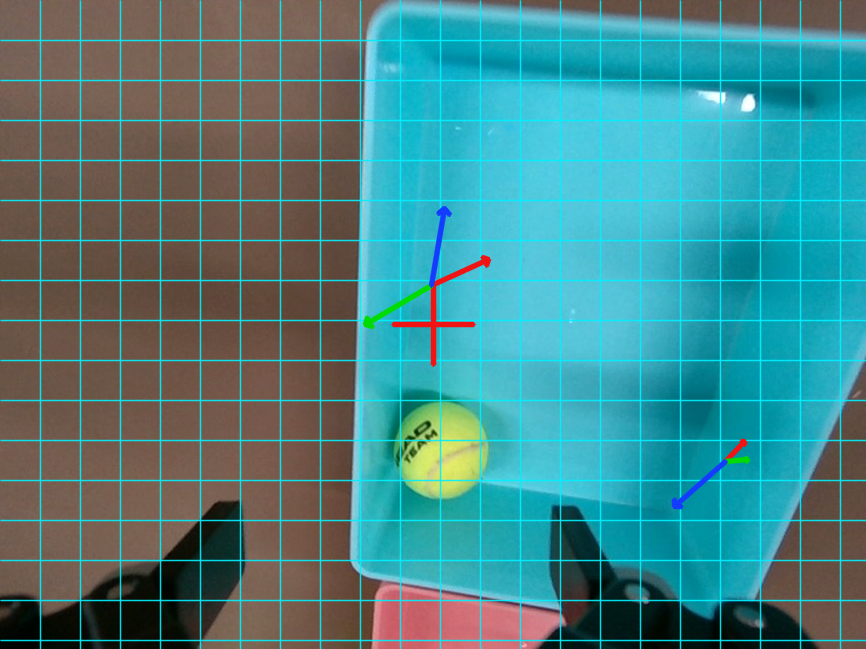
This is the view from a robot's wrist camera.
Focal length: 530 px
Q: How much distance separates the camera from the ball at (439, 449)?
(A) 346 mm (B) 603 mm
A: (A) 346 mm
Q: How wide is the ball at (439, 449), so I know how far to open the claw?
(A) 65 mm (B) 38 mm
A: (A) 65 mm
